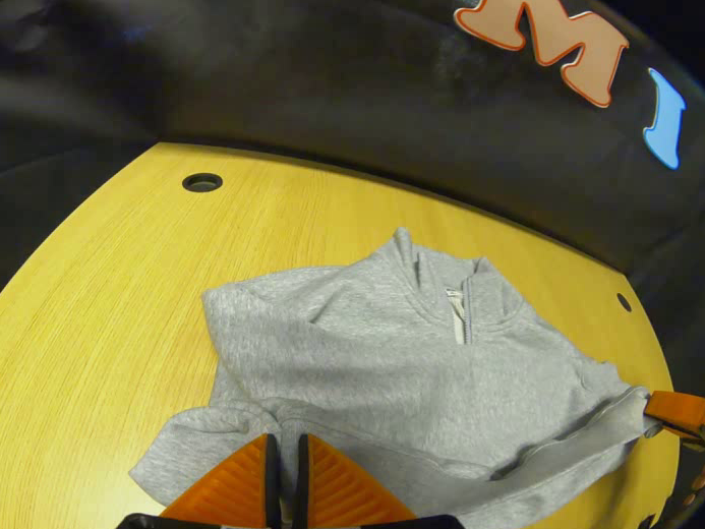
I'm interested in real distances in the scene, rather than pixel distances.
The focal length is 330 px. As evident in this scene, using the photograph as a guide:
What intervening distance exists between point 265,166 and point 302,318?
0.981 feet

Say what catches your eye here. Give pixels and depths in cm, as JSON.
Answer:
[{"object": "counter", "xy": [99, 342], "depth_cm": 18.0}, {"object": "grey garment", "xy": [394, 370], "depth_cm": 22.4}]

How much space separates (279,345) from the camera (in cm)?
20.9

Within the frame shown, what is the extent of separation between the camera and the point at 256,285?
257 millimetres

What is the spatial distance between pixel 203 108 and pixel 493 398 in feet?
1.590

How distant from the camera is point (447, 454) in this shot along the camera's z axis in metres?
0.187

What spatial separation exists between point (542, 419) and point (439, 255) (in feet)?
0.747

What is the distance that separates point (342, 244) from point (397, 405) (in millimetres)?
199

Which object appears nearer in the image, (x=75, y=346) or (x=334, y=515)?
(x=334, y=515)

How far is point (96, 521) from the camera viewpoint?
8.5 centimetres

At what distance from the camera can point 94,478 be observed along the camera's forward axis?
0.108m

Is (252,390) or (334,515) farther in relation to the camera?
(252,390)

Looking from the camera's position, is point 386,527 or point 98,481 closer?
point 386,527

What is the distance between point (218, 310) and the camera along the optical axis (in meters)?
0.212

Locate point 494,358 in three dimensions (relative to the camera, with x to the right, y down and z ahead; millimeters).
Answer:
(136, 93, 271)

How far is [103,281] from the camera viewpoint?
22.0 centimetres

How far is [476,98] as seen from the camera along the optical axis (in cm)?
33.4

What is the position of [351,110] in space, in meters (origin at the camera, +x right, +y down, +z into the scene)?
(0.008, -0.219, 0.366)
